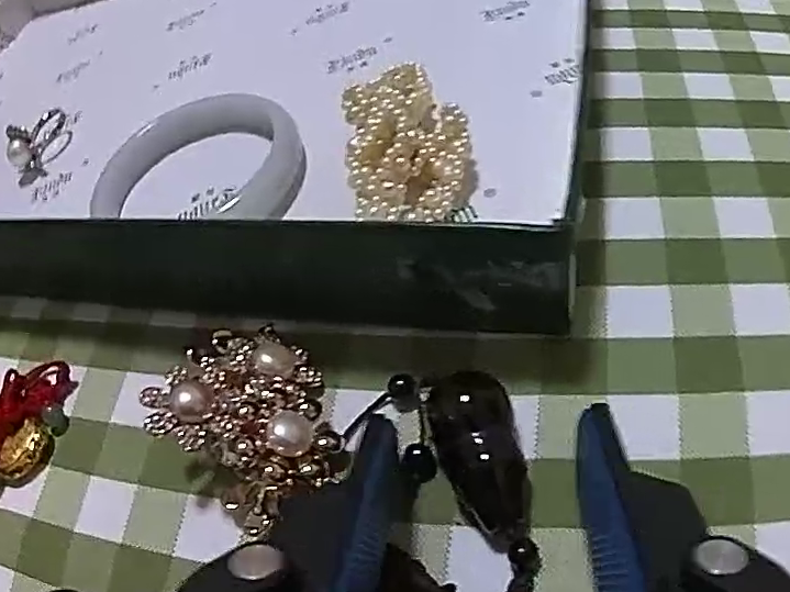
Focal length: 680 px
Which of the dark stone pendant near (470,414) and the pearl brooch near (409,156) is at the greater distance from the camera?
the pearl brooch

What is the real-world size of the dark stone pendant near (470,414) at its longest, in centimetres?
about 3.5 cm

